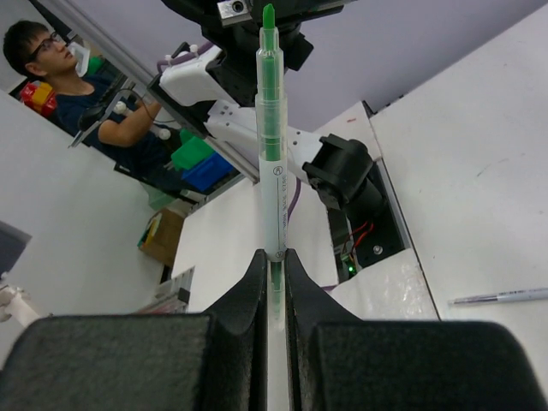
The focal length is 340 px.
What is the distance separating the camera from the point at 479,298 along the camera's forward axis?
1.226ft

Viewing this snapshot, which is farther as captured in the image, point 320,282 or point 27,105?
point 27,105

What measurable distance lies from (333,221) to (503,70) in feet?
1.18

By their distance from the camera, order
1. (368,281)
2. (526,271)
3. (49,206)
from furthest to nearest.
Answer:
(49,206), (368,281), (526,271)

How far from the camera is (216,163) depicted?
3.439ft

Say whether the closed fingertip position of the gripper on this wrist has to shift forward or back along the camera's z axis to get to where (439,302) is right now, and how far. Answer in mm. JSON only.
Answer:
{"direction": "forward", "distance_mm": 252}

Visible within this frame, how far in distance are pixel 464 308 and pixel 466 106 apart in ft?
1.09

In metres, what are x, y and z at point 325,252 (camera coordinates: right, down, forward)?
(0.076, 0.070, 0.568)

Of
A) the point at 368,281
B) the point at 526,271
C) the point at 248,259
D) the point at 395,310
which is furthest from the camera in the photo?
the point at 248,259

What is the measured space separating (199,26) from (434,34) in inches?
17.26

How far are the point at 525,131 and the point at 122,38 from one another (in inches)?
27.17

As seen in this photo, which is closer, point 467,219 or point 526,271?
point 526,271

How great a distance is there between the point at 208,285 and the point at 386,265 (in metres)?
0.41

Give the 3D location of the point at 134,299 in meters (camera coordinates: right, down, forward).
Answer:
(-0.990, 0.601, 2.273)

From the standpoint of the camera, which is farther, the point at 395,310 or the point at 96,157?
the point at 96,157

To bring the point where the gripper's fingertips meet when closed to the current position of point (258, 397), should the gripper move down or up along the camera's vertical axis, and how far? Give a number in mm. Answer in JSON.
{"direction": "down", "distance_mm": 20}

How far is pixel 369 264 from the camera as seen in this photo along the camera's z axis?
0.48 metres

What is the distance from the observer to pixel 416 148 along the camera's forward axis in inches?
22.05

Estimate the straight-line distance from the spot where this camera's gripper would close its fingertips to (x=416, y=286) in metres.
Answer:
0.34

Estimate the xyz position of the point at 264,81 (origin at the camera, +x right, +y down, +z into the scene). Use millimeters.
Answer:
(-5, -38, 100)

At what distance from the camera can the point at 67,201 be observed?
214.2 centimetres

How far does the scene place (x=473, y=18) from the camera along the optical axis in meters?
0.60

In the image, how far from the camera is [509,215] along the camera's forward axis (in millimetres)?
403

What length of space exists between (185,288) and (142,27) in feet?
1.80

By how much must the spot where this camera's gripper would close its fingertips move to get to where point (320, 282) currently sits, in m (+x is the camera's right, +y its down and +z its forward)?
(0.065, 0.097, 0.392)

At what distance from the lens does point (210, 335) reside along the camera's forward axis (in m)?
0.04

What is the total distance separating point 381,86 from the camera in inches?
27.57
